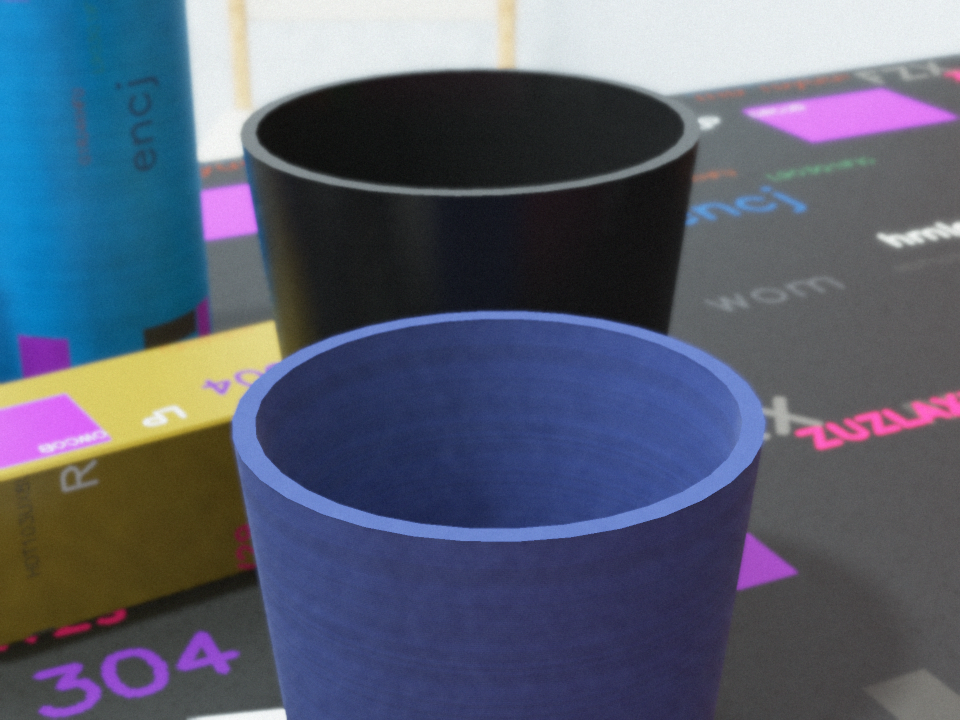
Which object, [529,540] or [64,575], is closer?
[529,540]

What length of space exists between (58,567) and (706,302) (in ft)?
0.794

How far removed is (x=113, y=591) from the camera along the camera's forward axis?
37.5 cm

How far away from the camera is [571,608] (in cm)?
20.4

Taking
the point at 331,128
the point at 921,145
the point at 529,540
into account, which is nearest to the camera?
the point at 529,540

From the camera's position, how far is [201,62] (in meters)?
3.698

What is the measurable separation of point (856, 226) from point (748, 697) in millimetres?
289

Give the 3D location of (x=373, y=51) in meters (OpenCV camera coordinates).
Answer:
(-0.244, -0.707, 4.009)

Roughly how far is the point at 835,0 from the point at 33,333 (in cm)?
349.1

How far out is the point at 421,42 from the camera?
4100 millimetres

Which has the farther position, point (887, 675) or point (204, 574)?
point (204, 574)

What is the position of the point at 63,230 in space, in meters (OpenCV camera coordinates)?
(-0.106, -0.033, 0.446)

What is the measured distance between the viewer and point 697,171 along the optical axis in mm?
660

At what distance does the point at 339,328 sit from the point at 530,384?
0.055 meters

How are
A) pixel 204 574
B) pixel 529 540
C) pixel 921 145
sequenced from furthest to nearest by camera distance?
pixel 921 145 → pixel 204 574 → pixel 529 540

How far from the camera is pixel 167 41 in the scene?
44.5 centimetres

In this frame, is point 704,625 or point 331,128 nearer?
point 704,625

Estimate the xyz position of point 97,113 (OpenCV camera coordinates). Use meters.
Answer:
(-0.095, -0.062, 0.436)

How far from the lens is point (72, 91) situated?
1.418 feet

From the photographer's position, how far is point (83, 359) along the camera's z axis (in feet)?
1.510

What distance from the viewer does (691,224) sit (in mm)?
605

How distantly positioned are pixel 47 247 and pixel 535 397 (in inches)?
8.81
